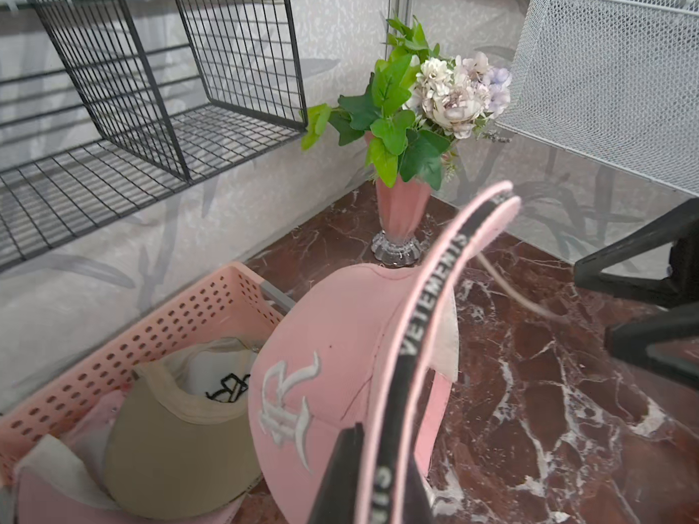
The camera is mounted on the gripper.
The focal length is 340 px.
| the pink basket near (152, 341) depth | 447 mm. |
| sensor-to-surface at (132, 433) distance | 327 mm. |
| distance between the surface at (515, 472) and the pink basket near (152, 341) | 464 mm. |
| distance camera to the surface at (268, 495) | 381 mm. |
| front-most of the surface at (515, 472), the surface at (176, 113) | The surface at (515, 472). |
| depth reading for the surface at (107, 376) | 419 mm. |
